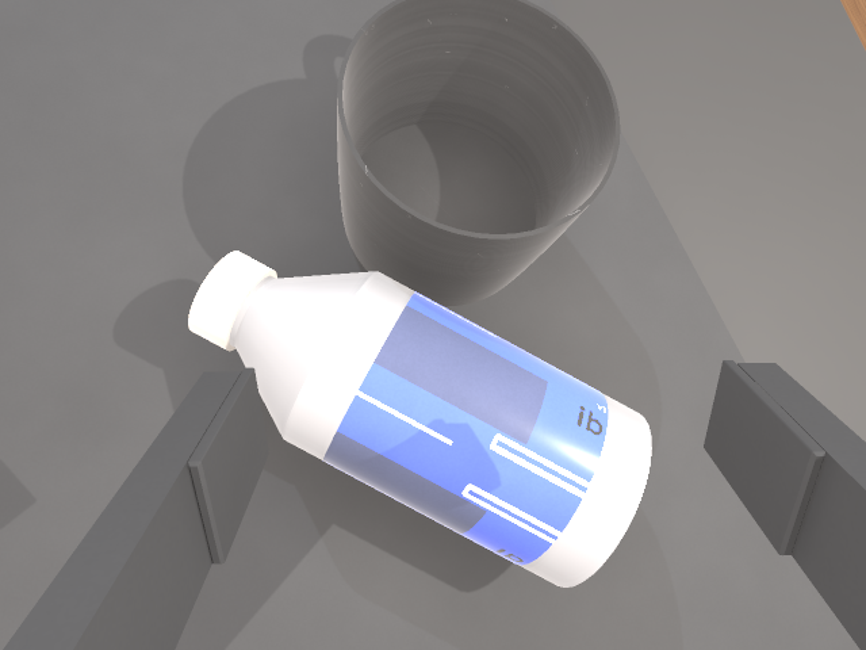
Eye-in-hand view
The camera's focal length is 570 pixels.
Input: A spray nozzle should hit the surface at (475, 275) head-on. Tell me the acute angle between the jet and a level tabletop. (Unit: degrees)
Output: roughly 1°
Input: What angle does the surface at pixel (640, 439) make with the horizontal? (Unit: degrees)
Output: roughly 33°
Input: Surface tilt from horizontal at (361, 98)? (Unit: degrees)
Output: roughly 89°
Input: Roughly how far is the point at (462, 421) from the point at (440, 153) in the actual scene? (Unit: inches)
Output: roughly 5.2 in
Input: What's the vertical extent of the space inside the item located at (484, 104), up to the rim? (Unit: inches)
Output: roughly 2.7 in
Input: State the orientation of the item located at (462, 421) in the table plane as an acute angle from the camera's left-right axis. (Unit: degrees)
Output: roughly 27°
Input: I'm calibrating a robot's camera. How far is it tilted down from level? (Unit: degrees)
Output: roughly 72°
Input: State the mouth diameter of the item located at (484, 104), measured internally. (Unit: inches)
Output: roughly 3.3 in
